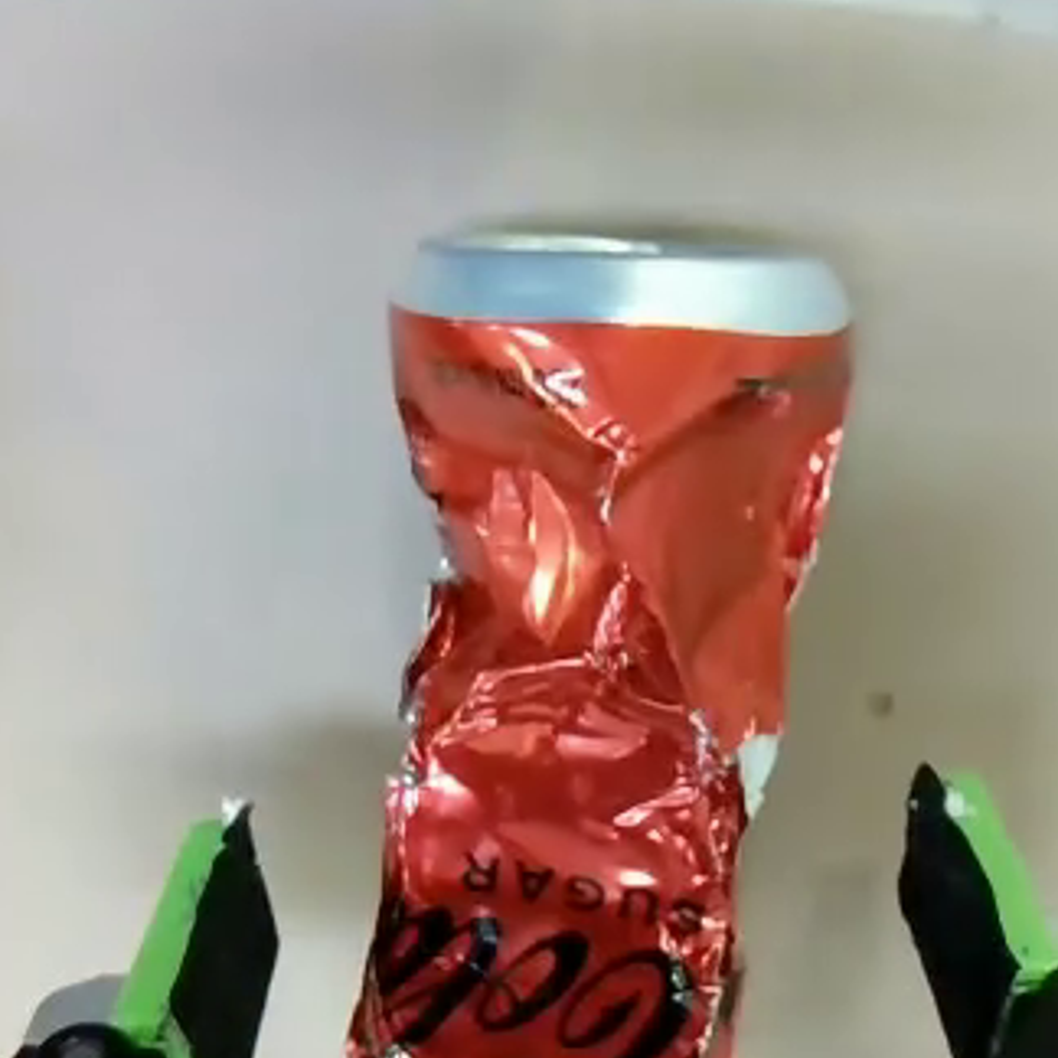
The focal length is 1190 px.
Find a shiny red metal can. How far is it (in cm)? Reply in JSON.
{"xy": [618, 409], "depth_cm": 11.0}
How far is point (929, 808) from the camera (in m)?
0.13
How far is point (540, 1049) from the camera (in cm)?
12.8
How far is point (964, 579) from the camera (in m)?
0.16
